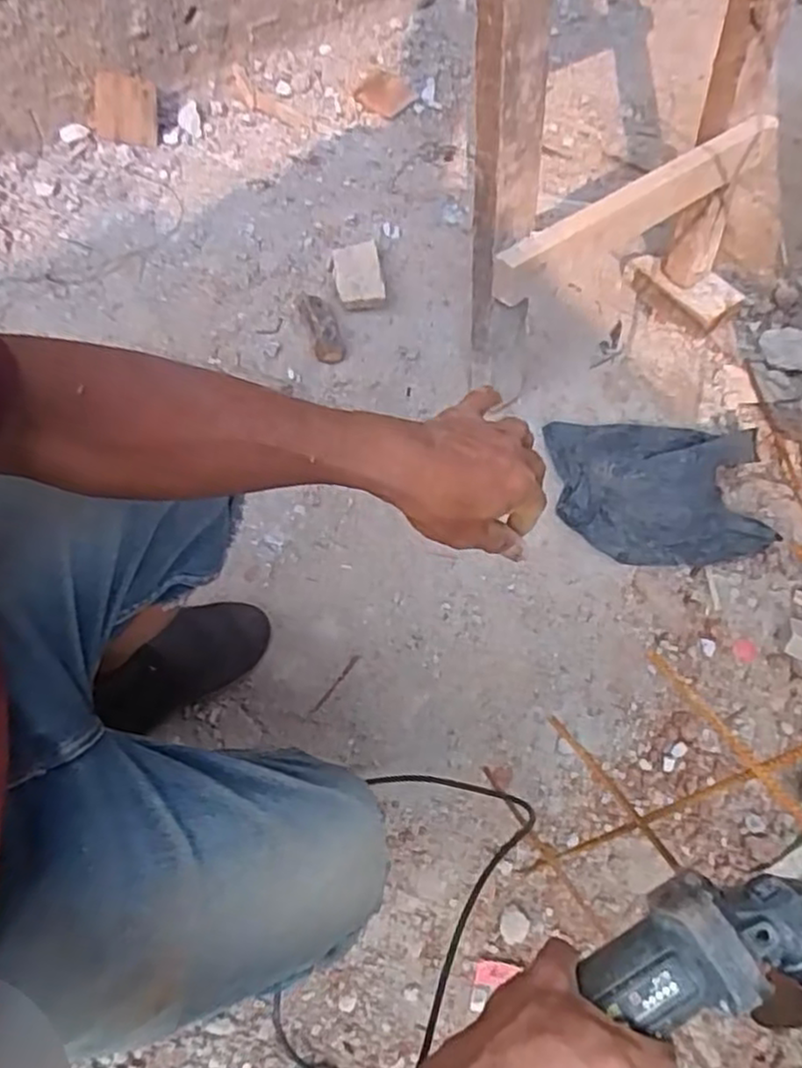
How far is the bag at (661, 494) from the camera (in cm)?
95.2
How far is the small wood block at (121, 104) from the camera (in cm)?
115.1
